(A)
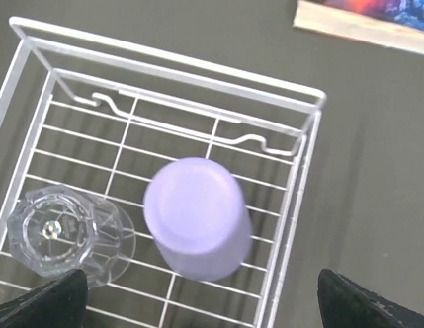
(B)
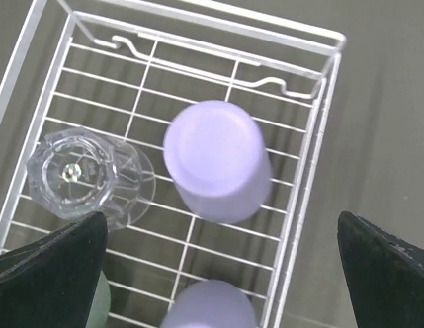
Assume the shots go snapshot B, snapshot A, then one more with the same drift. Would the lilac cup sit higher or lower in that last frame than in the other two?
Lower
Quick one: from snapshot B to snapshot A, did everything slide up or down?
Down
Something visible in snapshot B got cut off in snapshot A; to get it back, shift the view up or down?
Down
